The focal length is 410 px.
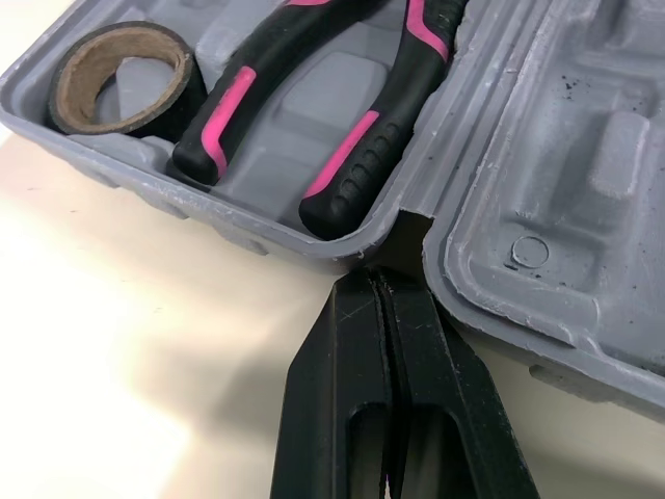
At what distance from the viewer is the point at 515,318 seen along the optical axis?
2.84 inches

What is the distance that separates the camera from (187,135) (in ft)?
0.325

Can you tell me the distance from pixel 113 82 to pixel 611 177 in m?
0.137

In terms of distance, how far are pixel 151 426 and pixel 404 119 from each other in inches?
3.66

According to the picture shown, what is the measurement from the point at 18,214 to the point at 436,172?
0.386 feet

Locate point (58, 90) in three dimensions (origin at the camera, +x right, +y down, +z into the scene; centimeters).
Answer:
(-7.6, -4.3, 11.1)

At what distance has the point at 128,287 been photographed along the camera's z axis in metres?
0.107

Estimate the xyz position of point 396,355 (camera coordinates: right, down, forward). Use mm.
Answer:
(9, 16, 62)

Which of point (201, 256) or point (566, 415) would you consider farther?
point (201, 256)

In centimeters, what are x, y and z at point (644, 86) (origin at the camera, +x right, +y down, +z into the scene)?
(7.9, -4.1, 10.4)

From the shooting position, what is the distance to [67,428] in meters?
0.096

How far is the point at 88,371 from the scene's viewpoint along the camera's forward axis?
0.101 metres

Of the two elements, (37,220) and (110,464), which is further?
(37,220)

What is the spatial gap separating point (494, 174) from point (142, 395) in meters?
0.096

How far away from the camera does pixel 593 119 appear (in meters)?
0.101

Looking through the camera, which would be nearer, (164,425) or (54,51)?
(164,425)

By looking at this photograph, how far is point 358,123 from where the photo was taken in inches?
3.81

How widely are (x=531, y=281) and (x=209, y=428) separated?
0.077 m

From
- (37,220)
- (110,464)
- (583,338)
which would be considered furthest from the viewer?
(37,220)

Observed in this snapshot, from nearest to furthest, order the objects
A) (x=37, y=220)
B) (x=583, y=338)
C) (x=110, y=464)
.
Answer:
(x=583, y=338) < (x=110, y=464) < (x=37, y=220)

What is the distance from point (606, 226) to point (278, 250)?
71mm

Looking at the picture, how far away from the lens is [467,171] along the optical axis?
8.7 cm

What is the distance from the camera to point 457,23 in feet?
0.359
